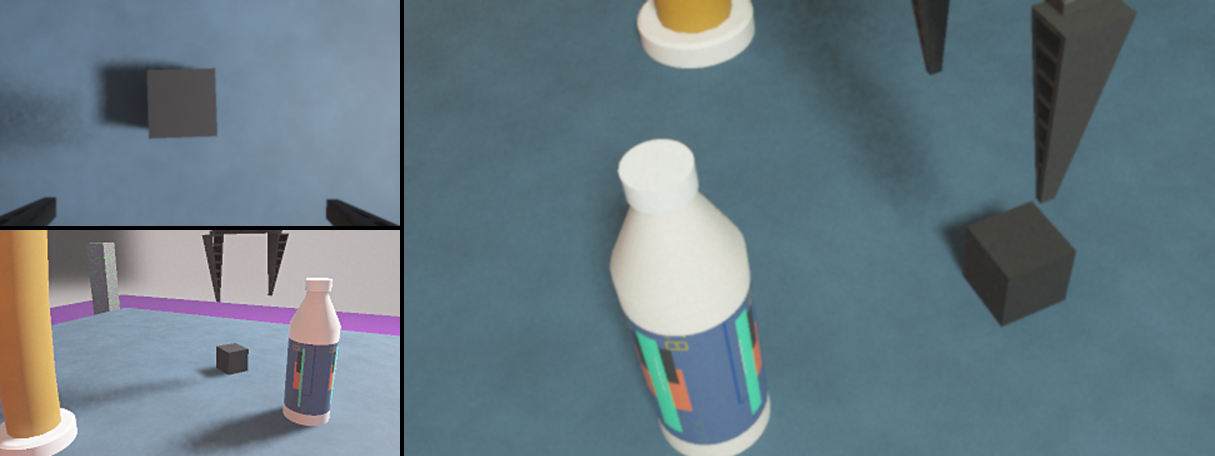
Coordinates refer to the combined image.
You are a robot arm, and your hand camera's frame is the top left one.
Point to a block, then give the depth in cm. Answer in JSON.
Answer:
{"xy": [182, 104], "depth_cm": 22.9}

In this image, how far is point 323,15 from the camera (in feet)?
0.895

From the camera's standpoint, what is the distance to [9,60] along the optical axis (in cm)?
26.3

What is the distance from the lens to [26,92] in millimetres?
266

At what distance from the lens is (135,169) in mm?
275

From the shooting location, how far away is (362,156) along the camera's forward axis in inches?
11.16

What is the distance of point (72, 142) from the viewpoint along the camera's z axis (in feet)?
0.888
